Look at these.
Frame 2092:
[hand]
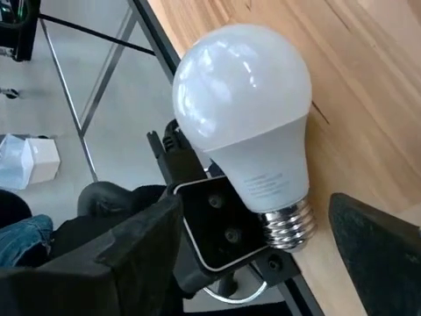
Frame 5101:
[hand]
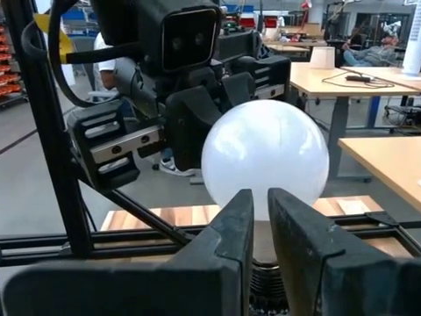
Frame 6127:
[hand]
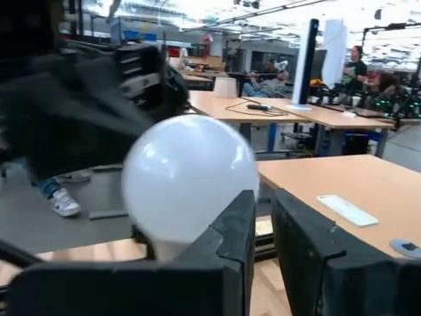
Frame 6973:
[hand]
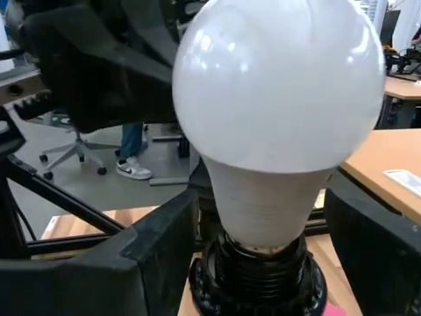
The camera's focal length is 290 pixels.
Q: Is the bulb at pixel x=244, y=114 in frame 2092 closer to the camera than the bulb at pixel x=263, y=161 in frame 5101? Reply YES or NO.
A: YES
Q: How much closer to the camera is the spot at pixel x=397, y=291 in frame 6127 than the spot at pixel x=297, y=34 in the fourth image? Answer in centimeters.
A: 2.9 centimeters
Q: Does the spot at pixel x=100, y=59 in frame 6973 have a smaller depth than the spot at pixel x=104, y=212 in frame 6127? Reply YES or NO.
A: YES
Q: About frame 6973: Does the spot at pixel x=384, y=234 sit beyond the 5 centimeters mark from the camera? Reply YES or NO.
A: YES
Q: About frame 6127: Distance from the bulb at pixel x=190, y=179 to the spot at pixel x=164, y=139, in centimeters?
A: 1.8 centimeters
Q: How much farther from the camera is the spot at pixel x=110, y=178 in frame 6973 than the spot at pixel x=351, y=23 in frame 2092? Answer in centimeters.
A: 215.5 centimeters
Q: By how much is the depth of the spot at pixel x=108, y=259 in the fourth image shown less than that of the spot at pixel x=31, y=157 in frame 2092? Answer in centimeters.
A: 238.5 centimeters
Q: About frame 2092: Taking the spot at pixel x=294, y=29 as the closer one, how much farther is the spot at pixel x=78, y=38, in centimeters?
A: 200.2 centimeters
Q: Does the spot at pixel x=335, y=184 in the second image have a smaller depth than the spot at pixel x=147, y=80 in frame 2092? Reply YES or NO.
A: NO
